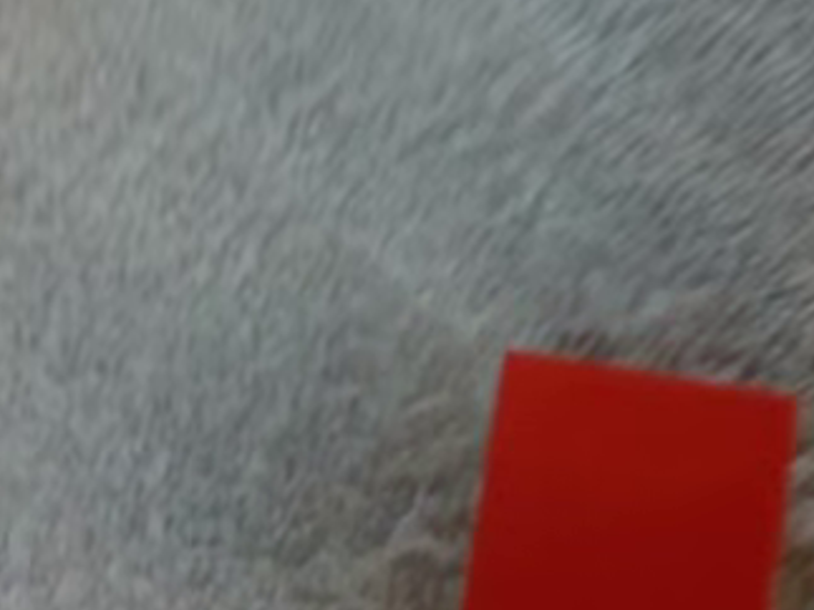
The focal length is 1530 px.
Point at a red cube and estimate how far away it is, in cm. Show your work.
Pixel: (633, 500)
Endpoints: (483, 497), (779, 543)
Span in pixels = sqrt((779 - 483)**2 + (543 - 497)**2) = 300 px
Actual span ~ 3.8 cm
Distance = focal length * actual span / span in pixels = 1530 * 3.8 / 300 = 19.4 cm
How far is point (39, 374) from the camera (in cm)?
24.2
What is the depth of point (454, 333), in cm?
23.7
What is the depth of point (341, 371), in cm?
23.7
